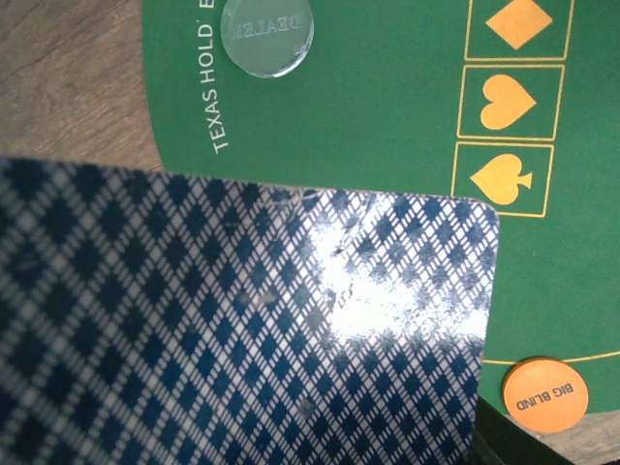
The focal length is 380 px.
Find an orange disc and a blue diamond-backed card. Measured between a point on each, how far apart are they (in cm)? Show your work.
Orange disc: pixel (545, 392), depth ≈ 23.7 cm
Blue diamond-backed card: pixel (192, 320), depth ≈ 4.8 cm
Difference in the image plane ≈ 18.4 cm
Depth difference = 23.7 - 4.8 = 18.9 cm
Distance = sqrt(difference in the image plane^2 + depth difference^2) = sqrt(18.4^2 + 18.9^2) = 26.4 cm
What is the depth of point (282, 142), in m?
0.255
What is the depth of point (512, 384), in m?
0.240
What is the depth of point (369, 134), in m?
0.243
